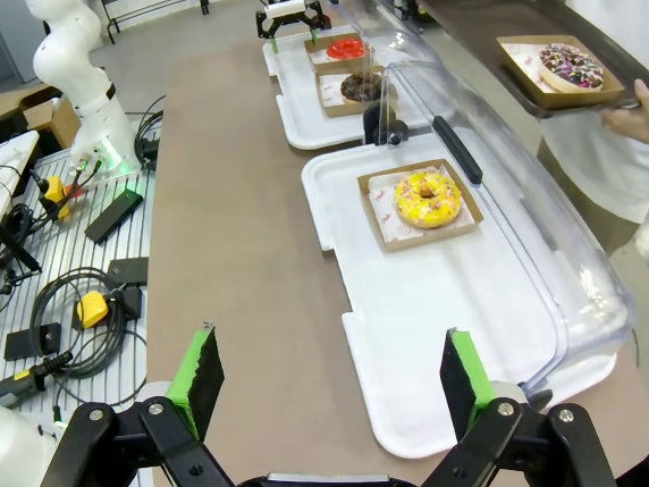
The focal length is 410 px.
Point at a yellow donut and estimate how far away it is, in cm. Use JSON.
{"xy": [427, 196], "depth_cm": 57.0}
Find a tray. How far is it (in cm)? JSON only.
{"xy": [491, 295], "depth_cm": 48.0}
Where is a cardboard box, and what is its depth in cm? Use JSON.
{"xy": [449, 231], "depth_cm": 53.1}
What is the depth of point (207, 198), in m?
0.662
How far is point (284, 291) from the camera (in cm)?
53.3
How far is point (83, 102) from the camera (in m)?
0.838
